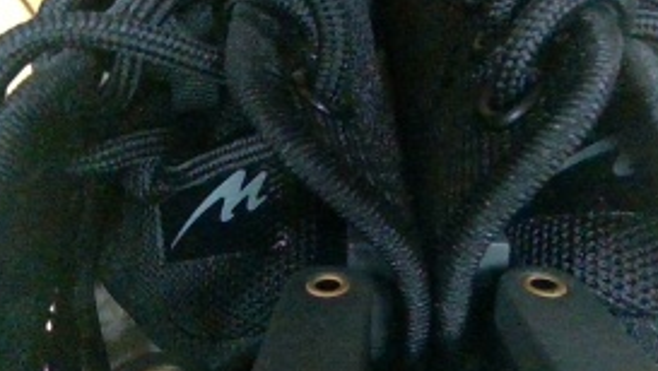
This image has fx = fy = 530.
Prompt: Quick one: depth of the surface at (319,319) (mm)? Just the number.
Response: 68

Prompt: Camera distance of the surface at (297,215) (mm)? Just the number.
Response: 89

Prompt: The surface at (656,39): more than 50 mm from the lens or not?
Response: yes

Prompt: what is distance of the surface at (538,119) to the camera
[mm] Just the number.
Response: 78

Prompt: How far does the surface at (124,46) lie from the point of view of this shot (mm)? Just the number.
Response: 84

